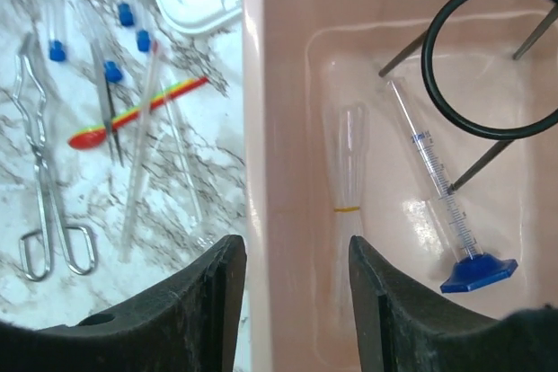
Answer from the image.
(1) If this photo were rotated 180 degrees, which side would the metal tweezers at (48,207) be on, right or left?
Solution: Right.
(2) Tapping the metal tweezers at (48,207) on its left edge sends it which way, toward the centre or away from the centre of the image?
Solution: Toward the centre.
